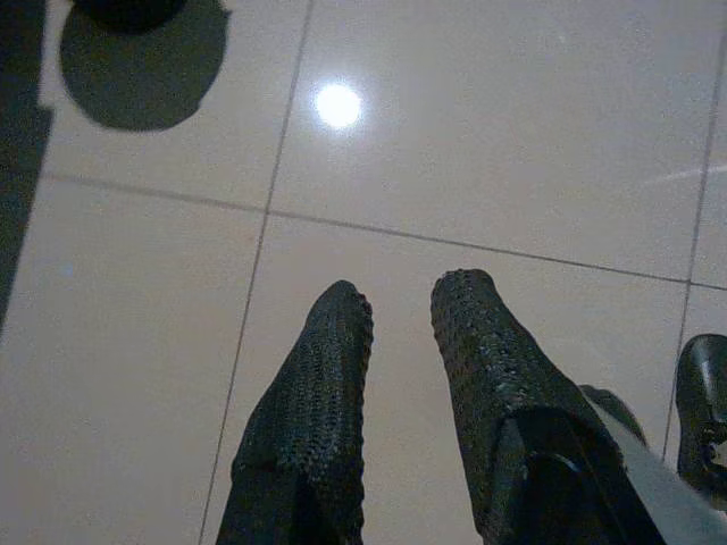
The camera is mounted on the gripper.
Query: Find the distance between point (212,468) and the camera.
a. 0.160 m
b. 0.328 m
c. 0.669 m
Result: c
Query: Find the distance between point (465,132) and the camera.
a. 0.639 m
b. 1.288 m
Result: a
Query: Find the distance between point (520,246) and the camera.
a. 1.180 m
b. 2.231 m
c. 0.624 m
d. 4.219 m
Result: c
Query: Find the distance between point (299,269) and the camera.
a. 0.311 m
b. 0.145 m
c. 0.664 m
Result: c
